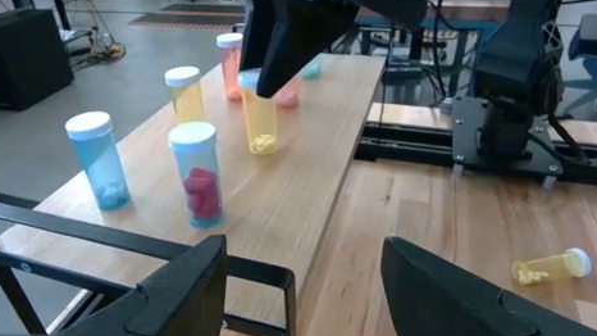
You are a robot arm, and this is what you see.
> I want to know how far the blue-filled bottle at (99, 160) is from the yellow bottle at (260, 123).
11.6cm.
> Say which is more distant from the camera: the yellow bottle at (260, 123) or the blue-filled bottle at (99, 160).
The yellow bottle.
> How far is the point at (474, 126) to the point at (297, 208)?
42.7cm.
